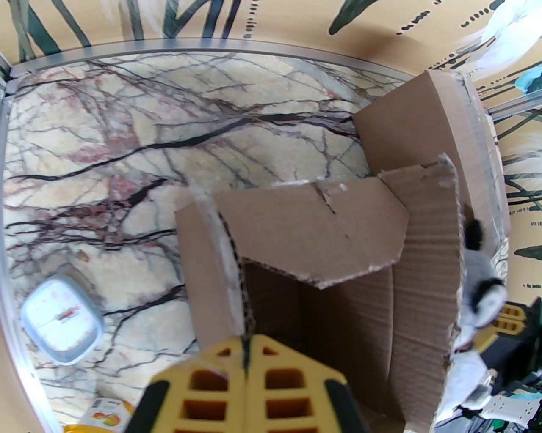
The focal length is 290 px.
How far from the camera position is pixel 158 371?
291 mm

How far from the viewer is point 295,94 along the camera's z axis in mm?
362

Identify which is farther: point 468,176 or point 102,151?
point 102,151

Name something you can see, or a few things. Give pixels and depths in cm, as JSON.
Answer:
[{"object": "small clock", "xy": [62, 319], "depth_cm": 23.9}]

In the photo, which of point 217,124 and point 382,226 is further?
point 217,124

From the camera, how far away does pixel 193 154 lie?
0.322 m

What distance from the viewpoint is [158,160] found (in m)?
0.311

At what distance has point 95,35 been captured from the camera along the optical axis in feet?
0.940

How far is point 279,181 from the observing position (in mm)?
346

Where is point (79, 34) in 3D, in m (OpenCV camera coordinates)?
(-0.226, -0.236, 0.272)

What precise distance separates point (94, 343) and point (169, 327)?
0.306 feet

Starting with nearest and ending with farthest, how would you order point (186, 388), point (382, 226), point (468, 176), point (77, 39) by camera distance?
point (186, 388) < point (382, 226) < point (468, 176) < point (77, 39)

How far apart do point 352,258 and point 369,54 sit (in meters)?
0.421

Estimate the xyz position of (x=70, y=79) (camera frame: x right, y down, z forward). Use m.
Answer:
(-0.231, -0.169, 0.286)

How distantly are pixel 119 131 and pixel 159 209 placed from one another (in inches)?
4.18

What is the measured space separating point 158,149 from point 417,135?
30.4cm

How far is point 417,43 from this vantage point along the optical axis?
342mm

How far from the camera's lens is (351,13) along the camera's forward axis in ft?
0.966
